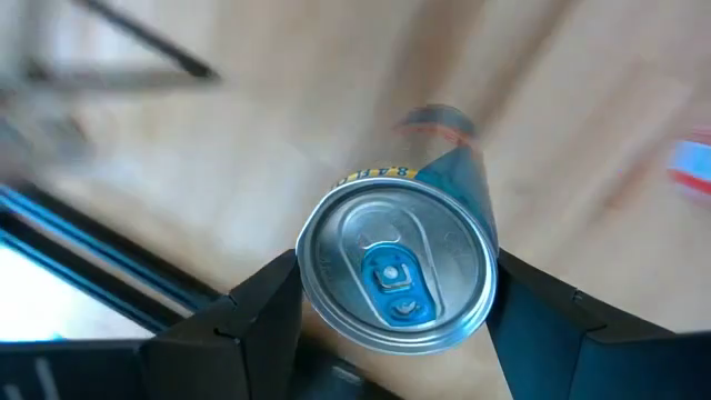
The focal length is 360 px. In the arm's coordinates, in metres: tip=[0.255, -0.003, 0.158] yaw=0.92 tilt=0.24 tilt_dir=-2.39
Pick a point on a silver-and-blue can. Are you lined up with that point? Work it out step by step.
Silver-and-blue can: at (398, 246)
Going straight down, the gripper lands at: (391, 266)
Offset right in the image: about 0.003 m
Offset up in the image: about 0.014 m
Image right, in the arm's axes = (cos(yaw), sin(yaw)) = (cos(0.92), sin(0.92)) = (0.606, 0.796)
Image up, in the arm's axes = (-sin(yaw), cos(yaw)) = (-0.796, 0.606)
Move = offset right * image right + offset up * image up = 0.003 * (0.606, 0.796) + 0.014 * (-0.796, 0.606) = (-0.009, 0.011) m
Target = tip + move = (0.255, -0.003) + (-0.009, 0.011) = (0.246, 0.008) m
Length of the move = sqrt((-0.009)^2 + 0.011^2) = 0.014 m
Lined up (within 0.02 m)? 0.014 < 0.02, so yes
